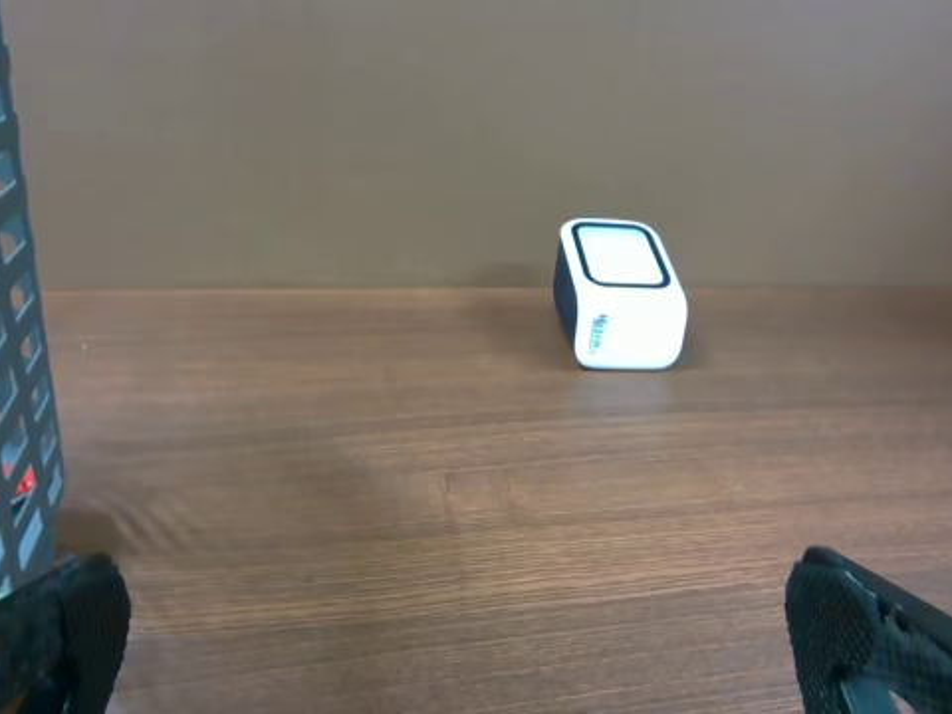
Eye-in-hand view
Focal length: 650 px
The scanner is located 42.9 cm from the end effector's fingertips.
